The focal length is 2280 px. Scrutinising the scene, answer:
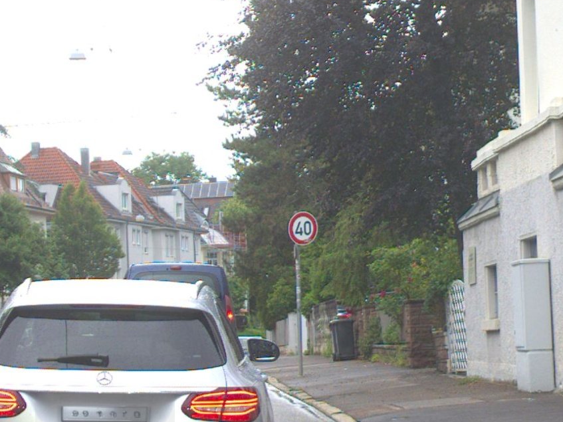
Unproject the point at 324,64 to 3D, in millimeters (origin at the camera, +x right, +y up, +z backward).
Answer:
(643, 2173, -33996)

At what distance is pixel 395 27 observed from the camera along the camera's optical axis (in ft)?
112

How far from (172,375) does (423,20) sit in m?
22.8

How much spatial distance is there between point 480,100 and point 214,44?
4.00 m

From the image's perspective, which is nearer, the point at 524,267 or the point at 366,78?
the point at 524,267

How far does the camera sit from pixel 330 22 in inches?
1334

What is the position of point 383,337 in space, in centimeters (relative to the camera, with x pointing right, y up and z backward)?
(214, -265, -4779)

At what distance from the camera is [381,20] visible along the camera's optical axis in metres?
35.5

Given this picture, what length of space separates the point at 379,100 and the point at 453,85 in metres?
1.19

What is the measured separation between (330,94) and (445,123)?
71.3 inches

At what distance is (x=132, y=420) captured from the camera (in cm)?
1124

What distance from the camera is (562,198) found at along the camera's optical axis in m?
25.0

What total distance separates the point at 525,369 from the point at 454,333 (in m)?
11.7

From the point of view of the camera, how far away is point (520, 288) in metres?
28.3

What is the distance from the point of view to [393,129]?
114ft

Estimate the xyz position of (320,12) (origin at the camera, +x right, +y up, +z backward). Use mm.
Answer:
(573, 2870, -33262)

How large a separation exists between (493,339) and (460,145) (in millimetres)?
3464

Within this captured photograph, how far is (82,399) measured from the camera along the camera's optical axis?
11.2 metres

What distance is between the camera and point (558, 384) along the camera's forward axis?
24.4m

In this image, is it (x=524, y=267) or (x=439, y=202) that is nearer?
(x=524, y=267)
